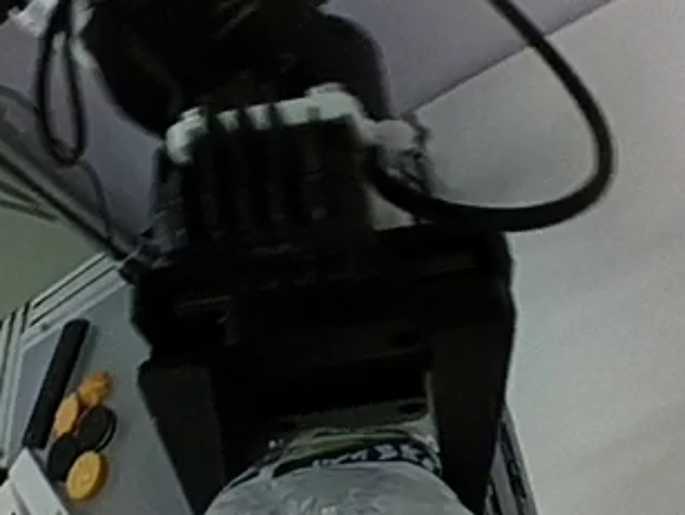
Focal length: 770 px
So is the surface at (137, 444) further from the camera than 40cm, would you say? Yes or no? yes
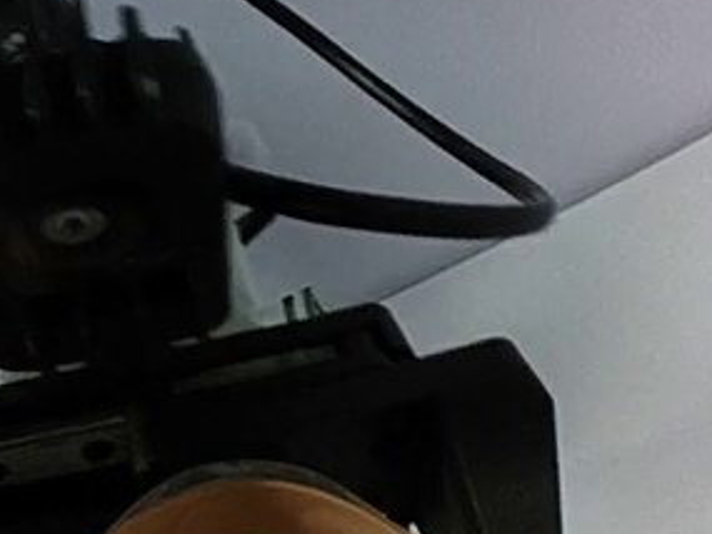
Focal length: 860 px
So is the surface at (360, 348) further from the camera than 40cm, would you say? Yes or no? no
